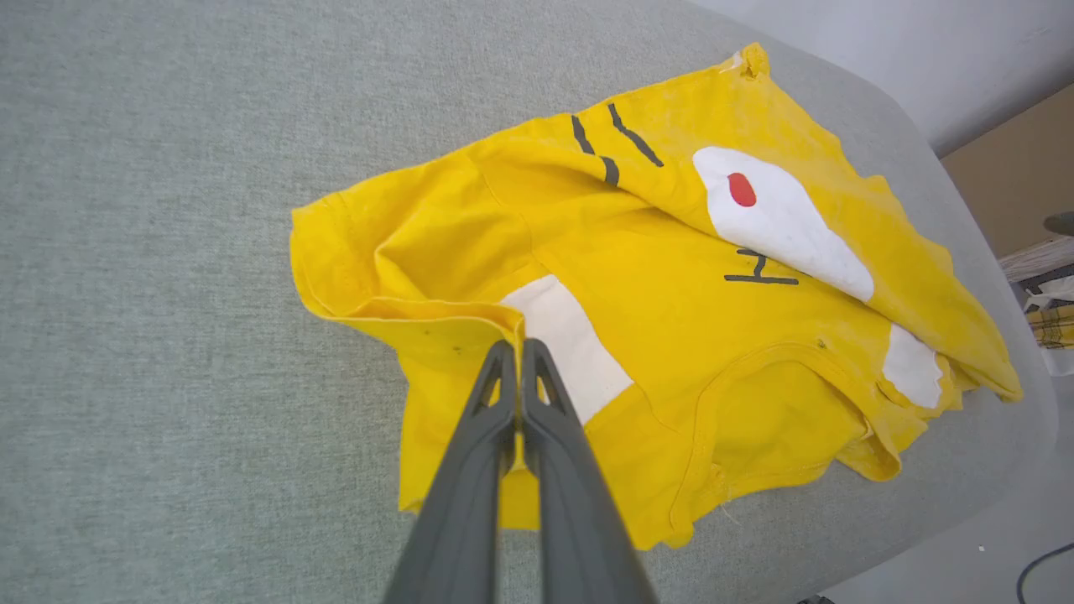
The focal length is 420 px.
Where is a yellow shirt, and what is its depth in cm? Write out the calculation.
Pixel: (672, 335)
Edges: (579, 112), (719, 505)
Span in the image = √((719 - 579)² + (505 - 112)²) = 417 px
Real span ≈ 20.6 cm
Depth = focal length · real span / span in the image = 420 · 20.6 / 417 = 20.7 cm
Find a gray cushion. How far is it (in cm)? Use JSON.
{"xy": [167, 251], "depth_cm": 13.8}
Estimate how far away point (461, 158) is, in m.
0.174
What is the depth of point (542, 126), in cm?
20.0
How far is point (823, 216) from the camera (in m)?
0.254
